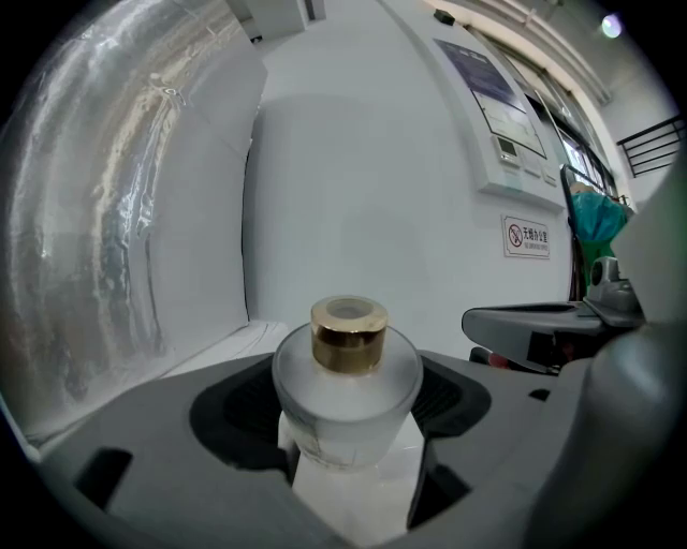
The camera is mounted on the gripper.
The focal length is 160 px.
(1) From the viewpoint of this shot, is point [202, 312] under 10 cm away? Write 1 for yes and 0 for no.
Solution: 0
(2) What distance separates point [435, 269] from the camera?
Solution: 0.337 m or so.
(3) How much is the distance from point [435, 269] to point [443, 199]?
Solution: 0.169 m or so.
